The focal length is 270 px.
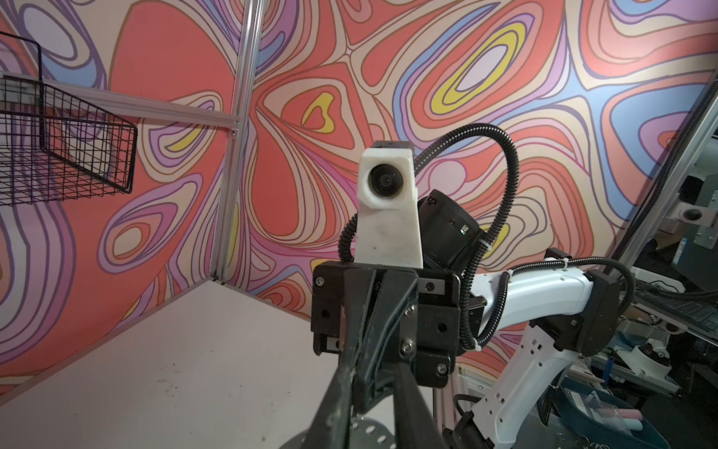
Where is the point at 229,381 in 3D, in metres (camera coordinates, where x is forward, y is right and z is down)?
(0.581, -0.267, 0.305)

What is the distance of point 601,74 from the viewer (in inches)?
21.83

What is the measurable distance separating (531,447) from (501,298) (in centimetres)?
56.2

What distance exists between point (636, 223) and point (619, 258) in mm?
82

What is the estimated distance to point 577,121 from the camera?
58.3cm

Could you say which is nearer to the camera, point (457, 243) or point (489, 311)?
point (457, 243)

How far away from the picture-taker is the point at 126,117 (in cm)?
52.2

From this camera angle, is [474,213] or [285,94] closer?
[474,213]

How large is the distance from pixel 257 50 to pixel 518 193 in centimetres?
74.3

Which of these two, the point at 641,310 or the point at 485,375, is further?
the point at 485,375

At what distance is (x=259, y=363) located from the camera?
63.9cm

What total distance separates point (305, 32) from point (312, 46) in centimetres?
3.5

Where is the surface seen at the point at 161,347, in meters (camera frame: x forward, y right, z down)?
(0.611, -0.424, 0.248)

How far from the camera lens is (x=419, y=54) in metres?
0.628

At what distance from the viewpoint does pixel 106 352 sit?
22.50 inches

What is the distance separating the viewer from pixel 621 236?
613 millimetres

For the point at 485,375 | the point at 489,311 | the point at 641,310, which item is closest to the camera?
the point at 489,311

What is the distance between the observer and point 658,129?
0.555 metres

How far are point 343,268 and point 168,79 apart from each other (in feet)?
2.020

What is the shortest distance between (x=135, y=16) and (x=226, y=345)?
629mm

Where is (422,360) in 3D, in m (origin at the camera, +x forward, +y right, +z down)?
(0.182, 0.043, 0.085)

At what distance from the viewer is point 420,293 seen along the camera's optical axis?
0.195 m

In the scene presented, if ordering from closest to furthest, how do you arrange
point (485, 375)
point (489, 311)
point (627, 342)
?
1. point (489, 311)
2. point (485, 375)
3. point (627, 342)
